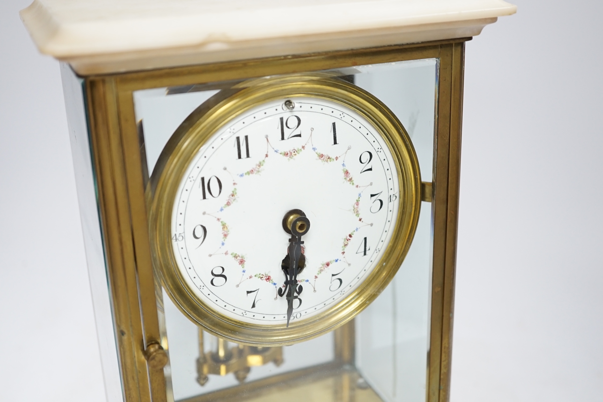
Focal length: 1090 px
the enamel clock dial camera range (centimetres): 38
depth to the surface at (343, 253) (centimetres): 40
the brass bezel camera range (centimetres): 36
d(the brass bezel at (195, 143), the enamel clock dial at (277, 195)) (centimetres): 4
the surface at (274, 88) distance to camera (centimetres): 36
